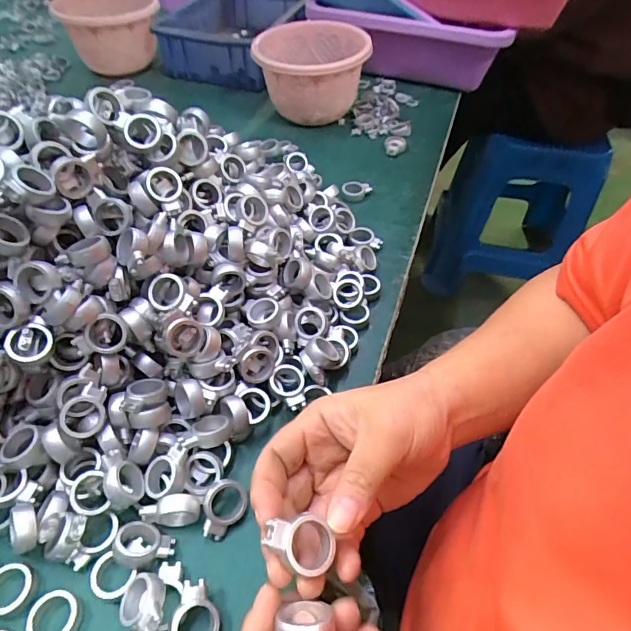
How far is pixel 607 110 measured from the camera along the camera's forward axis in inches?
35.42

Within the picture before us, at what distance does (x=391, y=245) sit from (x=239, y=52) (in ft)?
1.21

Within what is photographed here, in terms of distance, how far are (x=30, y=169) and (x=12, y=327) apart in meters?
0.10

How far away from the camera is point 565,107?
874 mm

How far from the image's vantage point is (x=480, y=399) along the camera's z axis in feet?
0.93

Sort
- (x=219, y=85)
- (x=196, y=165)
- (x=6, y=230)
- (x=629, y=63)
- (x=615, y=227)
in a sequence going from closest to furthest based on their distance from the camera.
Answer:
(x=615, y=227) → (x=6, y=230) → (x=196, y=165) → (x=219, y=85) → (x=629, y=63)

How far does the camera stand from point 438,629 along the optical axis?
274 millimetres

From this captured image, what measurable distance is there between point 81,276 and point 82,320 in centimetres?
3.2

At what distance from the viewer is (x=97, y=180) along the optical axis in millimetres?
332

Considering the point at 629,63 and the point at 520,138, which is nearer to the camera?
the point at 629,63

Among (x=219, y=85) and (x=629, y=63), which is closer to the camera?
(x=219, y=85)

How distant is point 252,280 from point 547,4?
1.518ft

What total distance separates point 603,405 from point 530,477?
5.2 centimetres

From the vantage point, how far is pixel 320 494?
10.14 inches

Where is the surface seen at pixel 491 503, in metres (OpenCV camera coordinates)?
(0.101, 0.108, 0.266)

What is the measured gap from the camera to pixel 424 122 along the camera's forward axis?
569 millimetres

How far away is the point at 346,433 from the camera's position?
0.824 feet

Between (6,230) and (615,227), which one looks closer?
(615,227)

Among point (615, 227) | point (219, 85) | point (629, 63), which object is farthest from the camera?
point (629, 63)

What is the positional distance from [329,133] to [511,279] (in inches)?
30.90

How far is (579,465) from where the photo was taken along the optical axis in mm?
203

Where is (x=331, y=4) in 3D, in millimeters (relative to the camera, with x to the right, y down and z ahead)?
(21, -402, 599)

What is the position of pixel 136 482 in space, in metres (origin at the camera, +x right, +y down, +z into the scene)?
(-0.112, 0.105, 0.290)
